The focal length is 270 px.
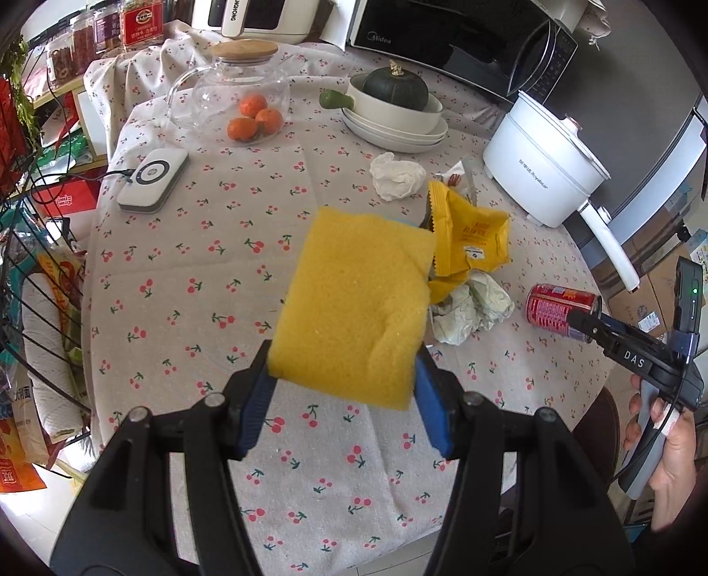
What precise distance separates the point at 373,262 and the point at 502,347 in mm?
211

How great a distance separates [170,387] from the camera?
15.9 centimetres

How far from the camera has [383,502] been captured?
0.153m

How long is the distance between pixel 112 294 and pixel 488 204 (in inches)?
19.14

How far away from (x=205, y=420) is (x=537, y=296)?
31.3 cm

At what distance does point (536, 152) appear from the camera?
317 mm

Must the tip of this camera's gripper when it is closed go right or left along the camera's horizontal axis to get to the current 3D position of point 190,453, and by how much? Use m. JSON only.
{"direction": "left", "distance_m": 0.038}

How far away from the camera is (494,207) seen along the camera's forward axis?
1.221 feet

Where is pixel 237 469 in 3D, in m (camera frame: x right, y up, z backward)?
(-0.072, -0.132, -0.144)

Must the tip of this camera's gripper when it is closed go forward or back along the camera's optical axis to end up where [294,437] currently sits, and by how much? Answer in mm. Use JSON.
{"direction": "forward", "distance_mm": 37}

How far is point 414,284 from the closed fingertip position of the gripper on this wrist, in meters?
0.047

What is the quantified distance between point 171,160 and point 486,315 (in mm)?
375

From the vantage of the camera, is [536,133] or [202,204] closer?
[202,204]

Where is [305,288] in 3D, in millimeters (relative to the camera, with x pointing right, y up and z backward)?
(-16, -4, -117)

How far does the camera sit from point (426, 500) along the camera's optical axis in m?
0.156

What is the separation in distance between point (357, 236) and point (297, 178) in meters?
0.193

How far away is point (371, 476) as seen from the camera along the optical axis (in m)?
0.163

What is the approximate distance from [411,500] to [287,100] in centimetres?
51.1

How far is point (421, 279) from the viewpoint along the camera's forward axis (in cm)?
12.7

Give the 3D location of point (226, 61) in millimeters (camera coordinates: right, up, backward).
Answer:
(-132, 247, -215)

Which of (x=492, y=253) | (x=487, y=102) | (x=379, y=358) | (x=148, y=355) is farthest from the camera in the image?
(x=487, y=102)

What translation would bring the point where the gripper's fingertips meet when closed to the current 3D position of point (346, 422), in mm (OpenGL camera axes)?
(3, -71, -52)

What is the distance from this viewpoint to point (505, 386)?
0.226 metres

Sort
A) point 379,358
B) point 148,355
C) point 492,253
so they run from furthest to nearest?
point 492,253
point 148,355
point 379,358

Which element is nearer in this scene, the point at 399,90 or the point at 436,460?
the point at 436,460

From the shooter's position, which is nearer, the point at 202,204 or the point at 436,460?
the point at 436,460

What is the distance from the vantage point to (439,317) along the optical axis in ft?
0.732
